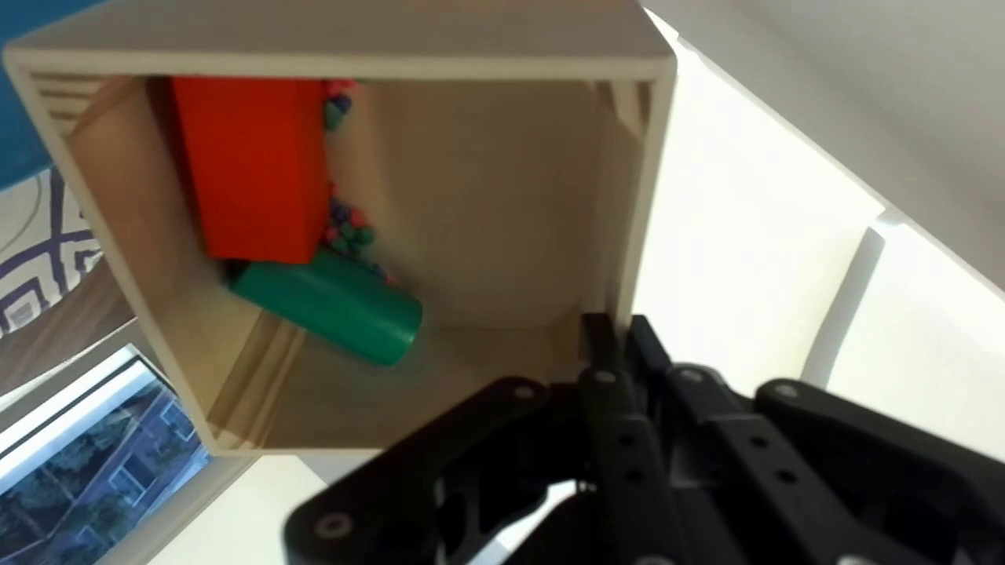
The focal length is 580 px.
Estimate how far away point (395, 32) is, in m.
0.12
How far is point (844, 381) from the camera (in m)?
1.03
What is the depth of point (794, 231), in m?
1.20
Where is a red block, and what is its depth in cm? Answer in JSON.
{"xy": [252, 168], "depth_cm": 16.8}
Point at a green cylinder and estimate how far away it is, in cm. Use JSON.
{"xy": [338, 306], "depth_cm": 20.4}
